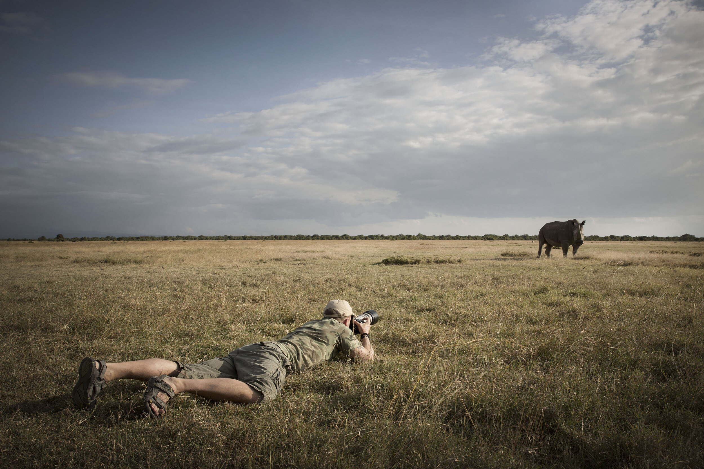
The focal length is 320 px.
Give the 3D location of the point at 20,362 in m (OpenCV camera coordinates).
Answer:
(-4.80, 1.85, 4.70)

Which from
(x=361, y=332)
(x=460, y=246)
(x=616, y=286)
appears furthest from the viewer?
(x=460, y=246)

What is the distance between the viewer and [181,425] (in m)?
3.00

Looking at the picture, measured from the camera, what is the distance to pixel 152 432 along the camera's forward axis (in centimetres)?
296

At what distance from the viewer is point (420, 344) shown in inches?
217

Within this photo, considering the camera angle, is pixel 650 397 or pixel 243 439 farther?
pixel 650 397

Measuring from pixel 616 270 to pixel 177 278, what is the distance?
63.0 feet

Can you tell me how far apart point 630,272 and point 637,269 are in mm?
1282

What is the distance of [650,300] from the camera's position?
8148mm

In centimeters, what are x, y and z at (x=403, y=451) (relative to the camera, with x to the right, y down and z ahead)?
(42, 179, 266)

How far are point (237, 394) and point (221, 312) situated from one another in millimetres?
4502

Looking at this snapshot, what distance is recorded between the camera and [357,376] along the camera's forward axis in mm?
4207

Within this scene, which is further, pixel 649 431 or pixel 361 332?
pixel 361 332

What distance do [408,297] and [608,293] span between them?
19.3ft

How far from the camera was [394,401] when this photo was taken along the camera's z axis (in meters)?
3.52

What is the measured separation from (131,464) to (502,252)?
98.3 ft

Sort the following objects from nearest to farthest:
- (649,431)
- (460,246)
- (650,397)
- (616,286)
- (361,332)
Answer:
(649,431), (650,397), (361,332), (616,286), (460,246)

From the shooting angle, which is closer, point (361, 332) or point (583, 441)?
point (583, 441)

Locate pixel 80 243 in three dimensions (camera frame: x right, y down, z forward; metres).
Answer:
(-41.01, 1.42, 48.97)

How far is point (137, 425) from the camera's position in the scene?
122 inches

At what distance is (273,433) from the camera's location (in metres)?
2.89

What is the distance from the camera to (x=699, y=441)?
9.55ft

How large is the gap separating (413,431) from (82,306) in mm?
8398
